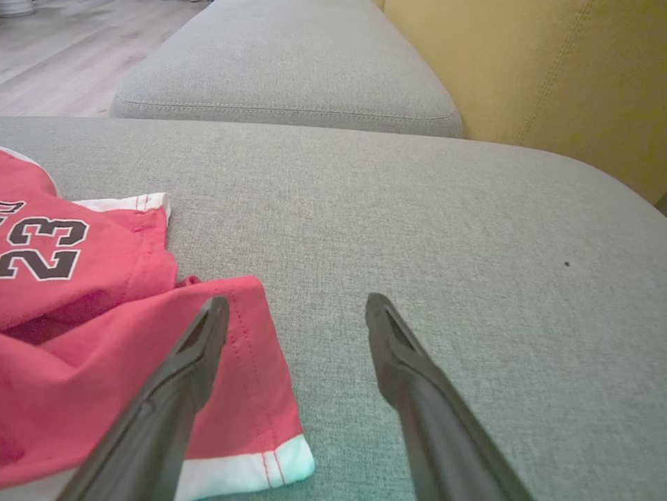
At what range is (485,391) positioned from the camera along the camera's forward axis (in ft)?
0.53

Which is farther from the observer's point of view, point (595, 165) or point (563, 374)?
point (595, 165)

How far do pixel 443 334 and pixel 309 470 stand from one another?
96 mm

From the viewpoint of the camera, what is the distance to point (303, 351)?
0.16 meters

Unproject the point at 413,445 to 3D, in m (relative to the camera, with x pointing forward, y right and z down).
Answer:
(0.068, 0.016, 0.040)

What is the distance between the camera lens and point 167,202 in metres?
0.21

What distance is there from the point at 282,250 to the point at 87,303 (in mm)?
107

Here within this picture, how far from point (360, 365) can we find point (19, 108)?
1687 mm

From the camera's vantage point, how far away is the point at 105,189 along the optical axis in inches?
8.78

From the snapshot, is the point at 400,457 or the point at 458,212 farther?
the point at 458,212

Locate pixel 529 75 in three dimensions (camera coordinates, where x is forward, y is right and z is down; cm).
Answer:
(50.0, 25.9, -23.2)

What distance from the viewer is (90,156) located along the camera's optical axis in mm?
256

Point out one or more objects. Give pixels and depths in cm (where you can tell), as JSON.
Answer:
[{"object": "wooden floor", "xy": [21, 63], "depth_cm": 154.2}, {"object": "garment", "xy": [21, 334]}, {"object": "yellow backrest", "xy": [575, 76], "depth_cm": 46.7}]

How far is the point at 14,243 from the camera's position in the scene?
0.13 m

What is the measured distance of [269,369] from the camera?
12.5cm

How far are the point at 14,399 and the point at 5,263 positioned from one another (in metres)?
0.06

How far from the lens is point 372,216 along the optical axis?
0.796ft

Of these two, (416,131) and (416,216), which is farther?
(416,131)
